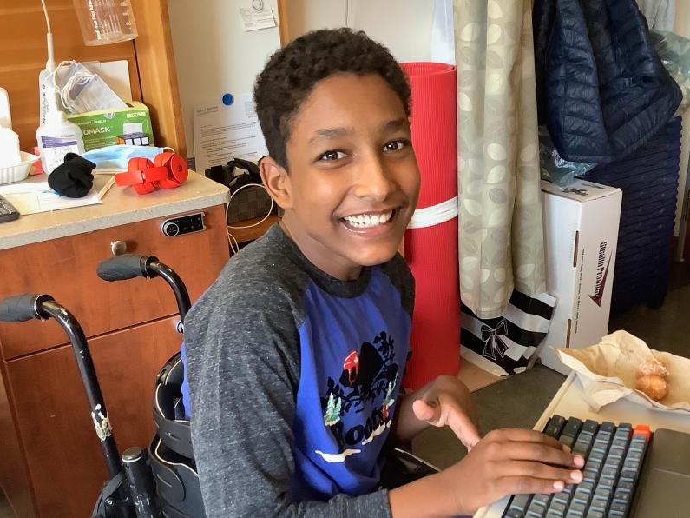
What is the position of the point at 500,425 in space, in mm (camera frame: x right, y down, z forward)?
(444, 475, 2094)

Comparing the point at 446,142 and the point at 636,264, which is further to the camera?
the point at 636,264

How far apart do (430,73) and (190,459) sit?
53.3 inches

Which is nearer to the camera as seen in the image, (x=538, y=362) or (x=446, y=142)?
(x=446, y=142)

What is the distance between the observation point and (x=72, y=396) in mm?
1553

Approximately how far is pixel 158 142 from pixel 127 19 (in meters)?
0.31

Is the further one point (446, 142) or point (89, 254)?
point (446, 142)

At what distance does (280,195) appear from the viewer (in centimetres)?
97

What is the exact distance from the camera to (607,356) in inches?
39.8

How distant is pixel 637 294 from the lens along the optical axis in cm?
265

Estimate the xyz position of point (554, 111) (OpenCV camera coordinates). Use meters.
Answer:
(0.61, -0.43, 2.15)

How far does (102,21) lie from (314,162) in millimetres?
1157

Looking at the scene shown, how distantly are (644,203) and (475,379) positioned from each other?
850 mm

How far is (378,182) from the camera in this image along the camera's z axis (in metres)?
0.86

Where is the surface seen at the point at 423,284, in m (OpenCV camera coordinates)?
(0.23, 0.08, 2.16)

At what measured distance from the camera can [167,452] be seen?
1.01m

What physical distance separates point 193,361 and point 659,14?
2430 millimetres

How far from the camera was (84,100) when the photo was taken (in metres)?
1.85

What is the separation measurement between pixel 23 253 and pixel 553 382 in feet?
5.25

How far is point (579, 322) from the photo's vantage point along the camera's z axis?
2.25 m

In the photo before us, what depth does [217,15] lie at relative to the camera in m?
2.02

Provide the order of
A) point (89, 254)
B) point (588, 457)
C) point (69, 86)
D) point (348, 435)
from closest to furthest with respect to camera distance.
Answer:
1. point (588, 457)
2. point (348, 435)
3. point (89, 254)
4. point (69, 86)

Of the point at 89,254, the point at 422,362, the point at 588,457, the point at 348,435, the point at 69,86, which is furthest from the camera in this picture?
the point at 422,362
